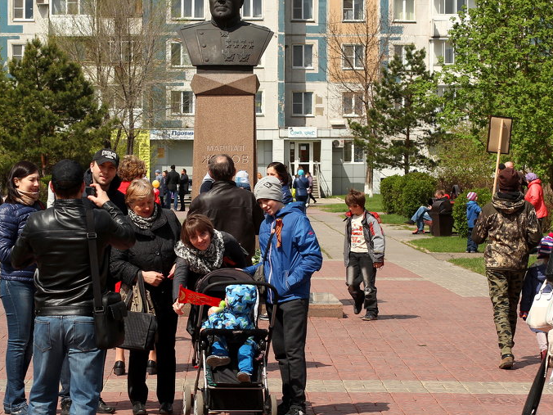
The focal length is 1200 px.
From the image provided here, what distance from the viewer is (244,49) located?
1614cm

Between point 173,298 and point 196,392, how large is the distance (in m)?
0.65

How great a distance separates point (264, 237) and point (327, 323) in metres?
4.76

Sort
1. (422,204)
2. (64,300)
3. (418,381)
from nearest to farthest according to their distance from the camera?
(64,300) < (418,381) < (422,204)

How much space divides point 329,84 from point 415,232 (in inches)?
1429

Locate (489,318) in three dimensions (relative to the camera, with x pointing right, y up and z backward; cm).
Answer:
(254, -132, -1441)

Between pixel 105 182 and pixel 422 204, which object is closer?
pixel 105 182

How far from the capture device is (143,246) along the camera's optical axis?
8.30m

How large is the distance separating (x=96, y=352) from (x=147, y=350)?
1604mm

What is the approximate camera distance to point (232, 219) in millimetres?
10393

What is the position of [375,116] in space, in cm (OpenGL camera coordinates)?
(486, 448, -5969)

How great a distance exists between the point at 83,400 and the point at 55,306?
51 centimetres

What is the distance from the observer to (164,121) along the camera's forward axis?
198 ft

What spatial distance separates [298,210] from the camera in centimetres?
834

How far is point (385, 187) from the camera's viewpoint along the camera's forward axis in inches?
1730

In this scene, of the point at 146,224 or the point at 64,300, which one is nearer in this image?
the point at 64,300

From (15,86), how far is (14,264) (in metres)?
40.4

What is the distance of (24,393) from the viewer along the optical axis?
854cm

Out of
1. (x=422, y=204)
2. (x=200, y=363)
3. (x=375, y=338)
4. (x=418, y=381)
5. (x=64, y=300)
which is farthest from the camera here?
(x=422, y=204)

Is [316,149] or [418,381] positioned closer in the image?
[418,381]

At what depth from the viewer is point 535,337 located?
1257cm

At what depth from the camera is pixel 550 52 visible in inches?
1377

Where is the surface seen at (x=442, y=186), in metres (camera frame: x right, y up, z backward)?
(4.73, 0.60, -34.60)
